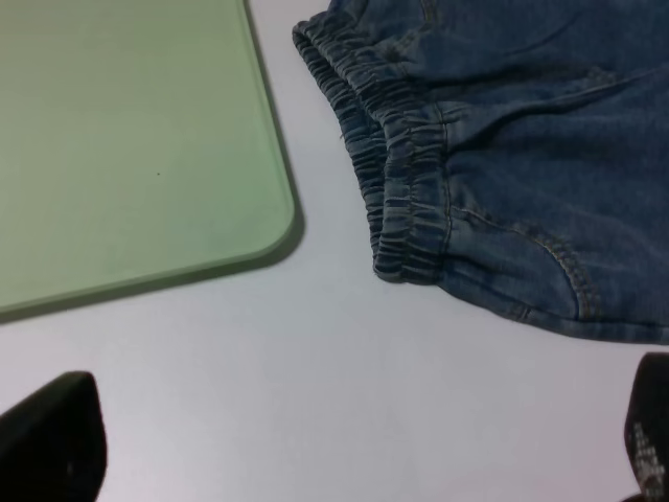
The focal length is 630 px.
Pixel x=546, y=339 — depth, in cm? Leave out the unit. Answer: 37.8
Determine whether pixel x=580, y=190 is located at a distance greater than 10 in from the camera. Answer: Yes.
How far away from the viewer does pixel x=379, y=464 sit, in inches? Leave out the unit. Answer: 13.5
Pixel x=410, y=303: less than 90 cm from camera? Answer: Yes.
